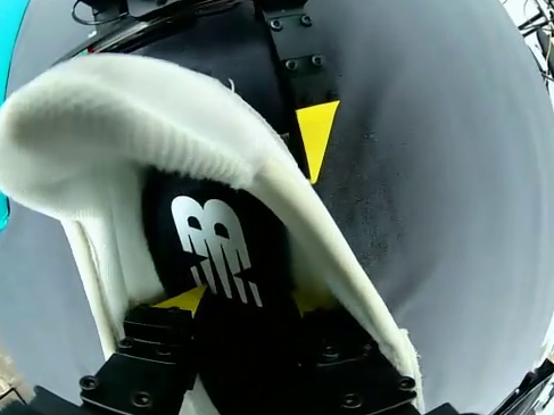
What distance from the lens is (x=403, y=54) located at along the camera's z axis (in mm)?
125

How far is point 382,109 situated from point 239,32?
10.2 centimetres

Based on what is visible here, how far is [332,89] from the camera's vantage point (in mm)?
90

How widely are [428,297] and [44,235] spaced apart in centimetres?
30.9

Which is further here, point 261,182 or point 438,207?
point 438,207

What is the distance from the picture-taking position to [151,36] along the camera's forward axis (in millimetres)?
87

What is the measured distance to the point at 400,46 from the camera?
4.91 inches

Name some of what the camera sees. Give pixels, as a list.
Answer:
- black insole (218,240)

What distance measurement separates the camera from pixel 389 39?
4.89 inches

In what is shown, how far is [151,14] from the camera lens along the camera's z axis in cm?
6.4

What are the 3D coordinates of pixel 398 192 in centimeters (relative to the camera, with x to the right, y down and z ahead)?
(7.5, -0.8, 13.3)

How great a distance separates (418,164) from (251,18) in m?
0.14

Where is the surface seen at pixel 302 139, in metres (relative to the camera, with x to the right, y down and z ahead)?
(0.011, -0.029, 0.100)

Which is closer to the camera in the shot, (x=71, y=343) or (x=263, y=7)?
(x=263, y=7)

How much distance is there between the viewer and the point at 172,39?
0.12m

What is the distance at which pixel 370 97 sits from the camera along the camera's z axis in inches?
5.04

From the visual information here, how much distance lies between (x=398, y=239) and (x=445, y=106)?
0.329 ft
